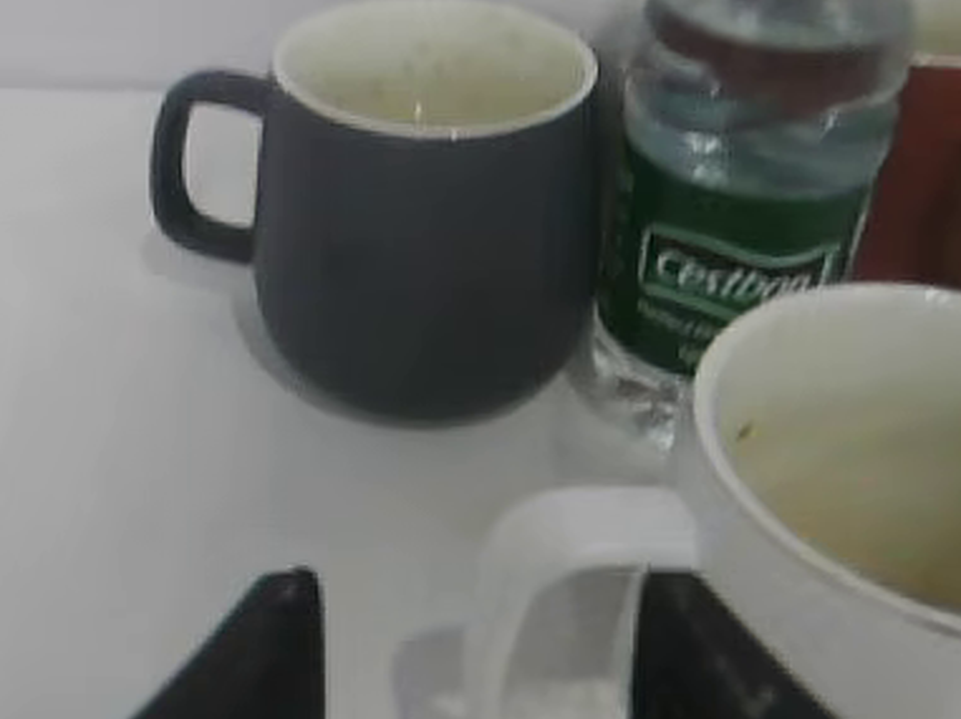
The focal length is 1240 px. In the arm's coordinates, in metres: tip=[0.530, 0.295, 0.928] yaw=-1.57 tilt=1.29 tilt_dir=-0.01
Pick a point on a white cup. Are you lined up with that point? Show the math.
White cup: pixel (952, 520)
Going straight down, the gripper lands: below the image
Error right in the image ≈ 0.095 m
Error up in the image ≈ 0.090 m
Image right, in the arm's axes = (cos(yaw), sin(yaw)) = (cos(-1.57), sin(-1.57)) = (0.001, -1.000)
Image up, in the arm's axes = (-sin(yaw), cos(yaw)) = (1.000, 0.001)
Move = error right * image right + error up * image up = 0.095 * (0.001, -1.000) + 0.090 * (1.000, 0.001) = (0.090, -0.095) m
New position = tip + move = (0.530, 0.295) + (0.090, -0.095) = (0.620, 0.200) m
Length of the move = sqrt(0.090^2 + (-0.095)^2) = 0.131 m
Lined up (within 0.02 m)? 0.131 >= 0.02, so no
